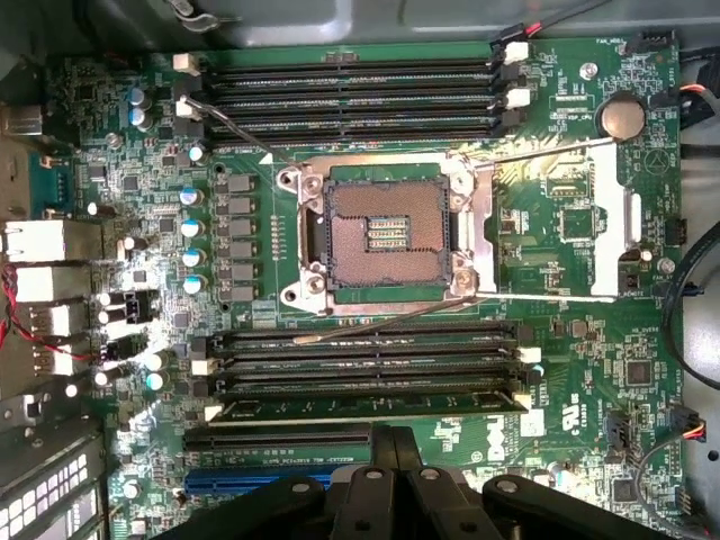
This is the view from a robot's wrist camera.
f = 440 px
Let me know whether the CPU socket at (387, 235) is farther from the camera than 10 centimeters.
yep
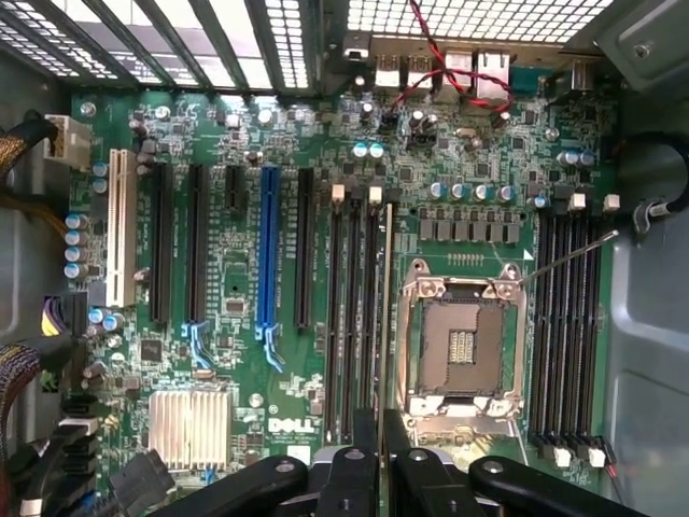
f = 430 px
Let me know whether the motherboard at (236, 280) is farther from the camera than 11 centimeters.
yep
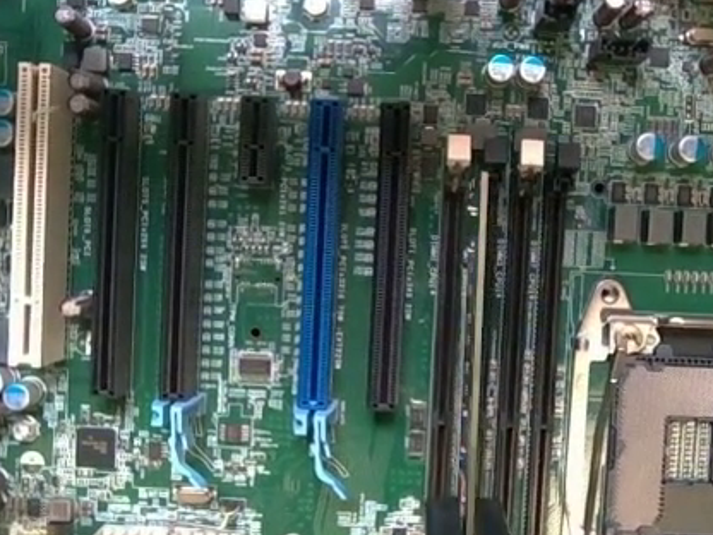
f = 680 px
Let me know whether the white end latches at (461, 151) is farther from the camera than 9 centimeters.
yep
